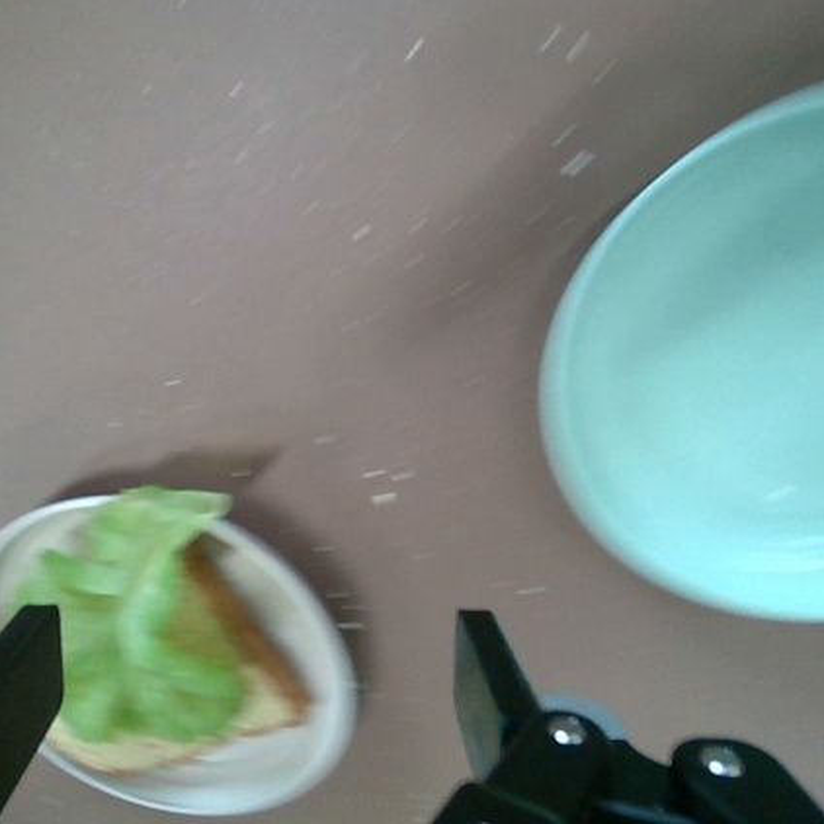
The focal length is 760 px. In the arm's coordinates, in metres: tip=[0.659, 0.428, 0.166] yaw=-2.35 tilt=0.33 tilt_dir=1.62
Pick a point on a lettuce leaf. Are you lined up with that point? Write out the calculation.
Lettuce leaf: pixel (151, 662)
Spot straight below the gripper: (375, 362)
Offset right in the picture: about -0.107 m
Offset up in the picture: about -0.162 m
Picture right, in the arm's axes = (cos(yaw), sin(yaw)) = (cos(-2.35), sin(-2.35)) = (-0.703, -0.711)
Picture up, in the arm's axes = (-sin(yaw), cos(yaw)) = (0.711, -0.703)
Move = offset right * picture right + offset up * picture up = -0.107 * (-0.703, -0.711) + (-0.162) * (0.711, -0.703) = (-0.040, 0.190) m
Goal = tip + move = (0.659, 0.428) + (-0.040, 0.190) = (0.619, 0.618) m
Distance to move = sqrt((-0.040)^2 + 0.190^2) = 0.194 m
Lined up (within 0.02 m)? 0.194 >= 0.02, so no
